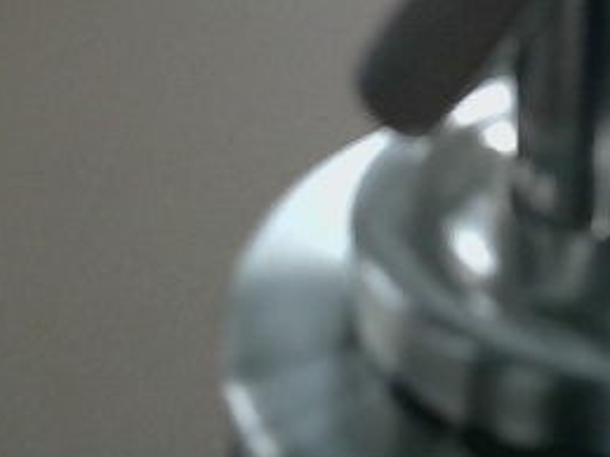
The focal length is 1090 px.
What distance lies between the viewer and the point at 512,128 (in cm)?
15.2

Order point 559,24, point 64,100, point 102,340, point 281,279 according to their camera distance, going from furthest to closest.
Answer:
1. point 64,100
2. point 102,340
3. point 281,279
4. point 559,24

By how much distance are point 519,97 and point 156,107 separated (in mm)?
290

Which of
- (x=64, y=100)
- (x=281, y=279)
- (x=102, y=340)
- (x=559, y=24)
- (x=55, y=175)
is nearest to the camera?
(x=559, y=24)

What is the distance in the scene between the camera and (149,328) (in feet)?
1.042

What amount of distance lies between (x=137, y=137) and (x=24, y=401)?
0.124m

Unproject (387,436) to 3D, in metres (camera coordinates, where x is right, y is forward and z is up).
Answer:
(0.010, 0.138, -0.026)

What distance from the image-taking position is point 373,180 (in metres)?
0.150

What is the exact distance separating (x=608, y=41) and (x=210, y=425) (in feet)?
0.620

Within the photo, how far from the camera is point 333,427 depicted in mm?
141

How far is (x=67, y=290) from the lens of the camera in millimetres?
335

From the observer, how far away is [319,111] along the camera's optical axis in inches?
15.63

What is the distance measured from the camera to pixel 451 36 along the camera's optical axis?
119mm

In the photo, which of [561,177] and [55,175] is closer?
[561,177]

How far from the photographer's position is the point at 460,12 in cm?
11.8

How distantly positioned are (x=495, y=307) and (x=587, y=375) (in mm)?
14

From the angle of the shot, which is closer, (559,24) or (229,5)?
(559,24)

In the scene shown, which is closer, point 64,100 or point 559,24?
point 559,24

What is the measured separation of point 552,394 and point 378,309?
2.6 centimetres

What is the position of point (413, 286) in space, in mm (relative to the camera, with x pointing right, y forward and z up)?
(13, 134, -7)

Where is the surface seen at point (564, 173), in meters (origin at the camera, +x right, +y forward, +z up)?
(0.032, 0.132, 0.007)

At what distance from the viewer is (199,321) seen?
31.8 cm

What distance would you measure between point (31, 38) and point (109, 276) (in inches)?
6.37
